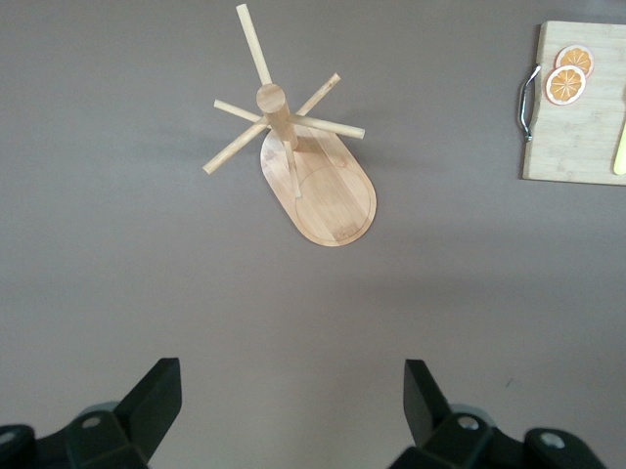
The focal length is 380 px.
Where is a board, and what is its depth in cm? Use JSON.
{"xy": [572, 147], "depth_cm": 59.3}
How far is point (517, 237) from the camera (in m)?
0.626
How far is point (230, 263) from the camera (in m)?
0.624
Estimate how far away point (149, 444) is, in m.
0.125
